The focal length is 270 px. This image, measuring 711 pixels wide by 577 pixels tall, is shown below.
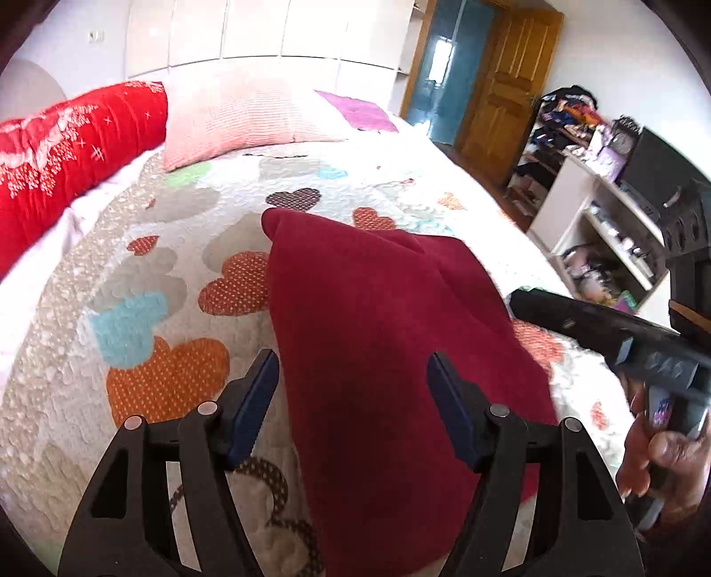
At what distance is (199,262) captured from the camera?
0.803 ft

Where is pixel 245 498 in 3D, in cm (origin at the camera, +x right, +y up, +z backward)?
(-6.4, -12.7, -11.6)

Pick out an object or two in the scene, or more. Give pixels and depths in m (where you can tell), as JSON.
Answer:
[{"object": "heart-patterned quilt", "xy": [156, 275], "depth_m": 0.222}, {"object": "wooden door", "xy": [506, 84], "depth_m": 1.675}, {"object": "red cushion", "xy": [61, 147]}, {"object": "small dark red garment", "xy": [377, 337], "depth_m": 0.149}, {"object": "pink pillow", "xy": [236, 120], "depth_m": 0.383}, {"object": "purple cloth", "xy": [360, 111], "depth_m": 0.713}]

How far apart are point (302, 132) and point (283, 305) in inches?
18.32

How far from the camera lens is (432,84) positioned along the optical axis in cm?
225.5

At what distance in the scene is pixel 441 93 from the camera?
2.333 m

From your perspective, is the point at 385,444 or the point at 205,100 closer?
the point at 385,444

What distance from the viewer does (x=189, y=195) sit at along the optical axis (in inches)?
12.85

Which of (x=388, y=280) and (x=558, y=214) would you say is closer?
(x=388, y=280)

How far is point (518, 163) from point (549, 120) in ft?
1.632

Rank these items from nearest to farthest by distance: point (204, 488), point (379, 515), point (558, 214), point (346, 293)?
1. point (204, 488)
2. point (379, 515)
3. point (346, 293)
4. point (558, 214)

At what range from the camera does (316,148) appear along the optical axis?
490 mm

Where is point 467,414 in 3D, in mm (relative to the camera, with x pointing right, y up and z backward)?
(36, -39, -71)

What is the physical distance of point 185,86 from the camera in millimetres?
372

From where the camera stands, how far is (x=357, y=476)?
0.358 feet

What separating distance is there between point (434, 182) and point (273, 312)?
40.5 cm

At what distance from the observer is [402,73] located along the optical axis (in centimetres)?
174.2

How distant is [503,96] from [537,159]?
90.7 centimetres
